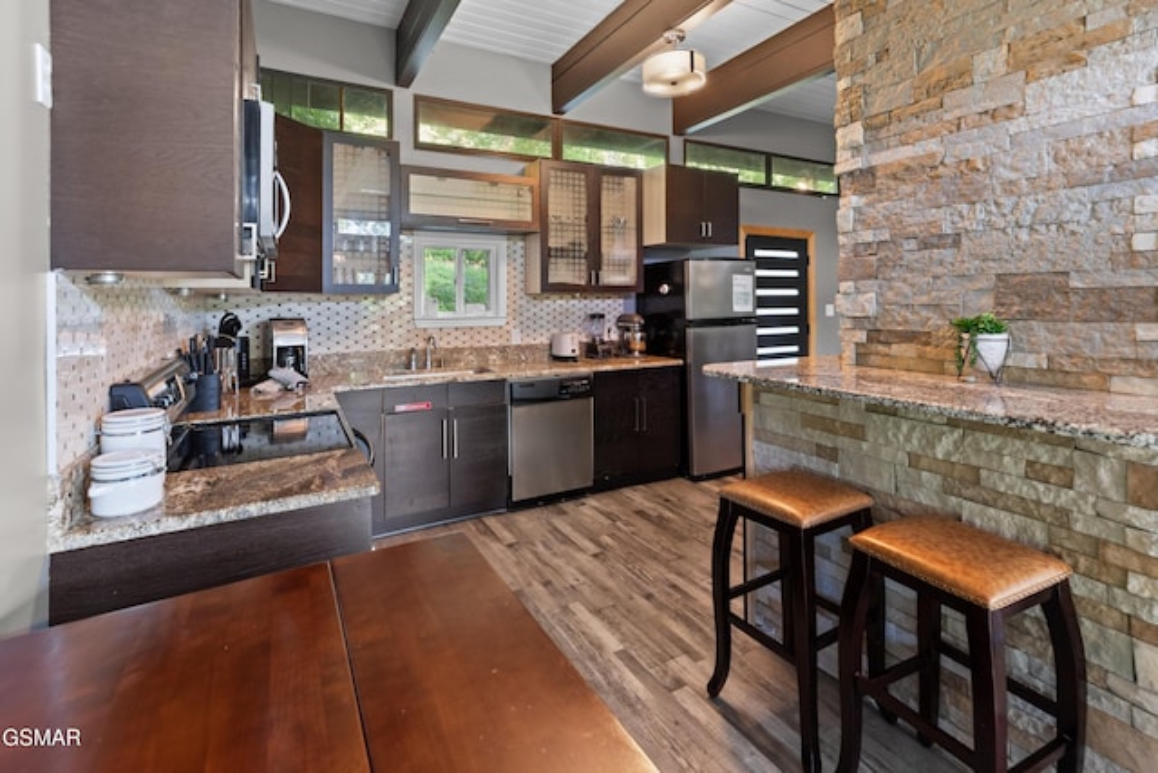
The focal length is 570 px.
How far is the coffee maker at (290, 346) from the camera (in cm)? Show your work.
Opposite edges: (300, 317), (300, 374)
Real span ≈ 34.4 cm
Span in pixels = 374 − 317 = 57 px
Depth = focal length × real span ÷ span in pixels = 570 × 34.4 ÷ 57 = 344.0 cm
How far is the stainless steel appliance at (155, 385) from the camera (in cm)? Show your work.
Opposite edges: (108, 411), (190, 377)
Real span ≈ 33.5 cm
Span in pixels = √((190 − 108)² + (411 − 377)²) = 89 px
Depth = focal length × real span ÷ span in pixels = 570 × 33.5 ÷ 89 = 214.6 cm
